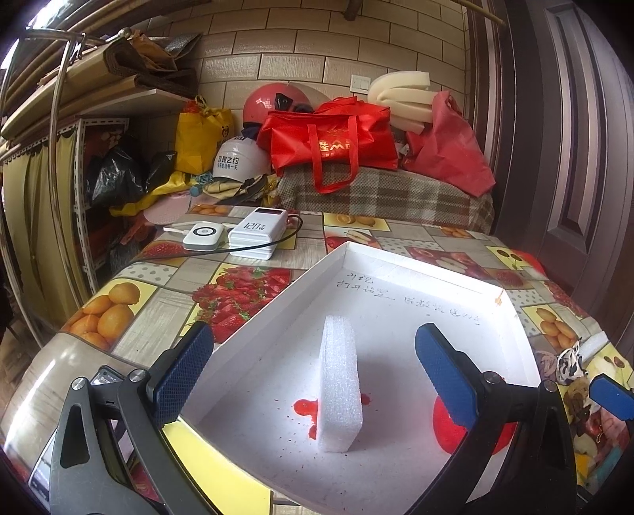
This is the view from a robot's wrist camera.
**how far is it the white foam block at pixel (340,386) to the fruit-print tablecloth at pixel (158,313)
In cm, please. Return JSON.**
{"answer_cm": 20.7}

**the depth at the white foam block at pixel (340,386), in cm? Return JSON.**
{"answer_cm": 11.8}

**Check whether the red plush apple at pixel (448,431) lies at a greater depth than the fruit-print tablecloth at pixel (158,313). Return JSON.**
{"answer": false}

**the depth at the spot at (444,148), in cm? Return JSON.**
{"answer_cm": 61.8}

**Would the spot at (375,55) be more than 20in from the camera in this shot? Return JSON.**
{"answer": true}

